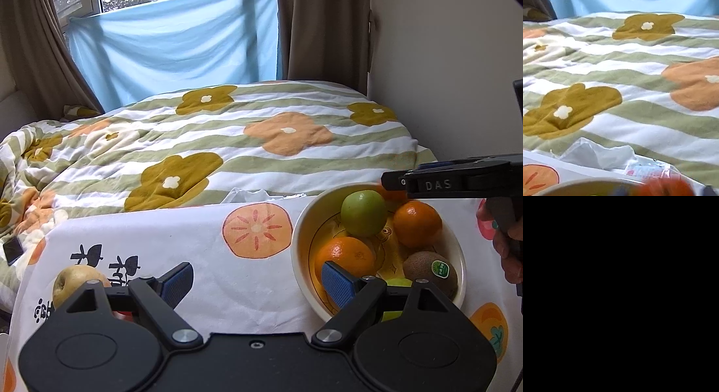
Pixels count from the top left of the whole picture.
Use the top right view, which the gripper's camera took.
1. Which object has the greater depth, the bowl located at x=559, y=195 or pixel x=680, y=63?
pixel x=680, y=63
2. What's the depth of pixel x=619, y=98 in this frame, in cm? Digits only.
69.6
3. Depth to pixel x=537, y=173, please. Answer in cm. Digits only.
28.7
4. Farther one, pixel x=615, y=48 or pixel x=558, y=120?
pixel x=615, y=48
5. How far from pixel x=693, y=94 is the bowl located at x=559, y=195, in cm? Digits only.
50.9
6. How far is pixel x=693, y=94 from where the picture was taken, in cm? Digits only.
65.8
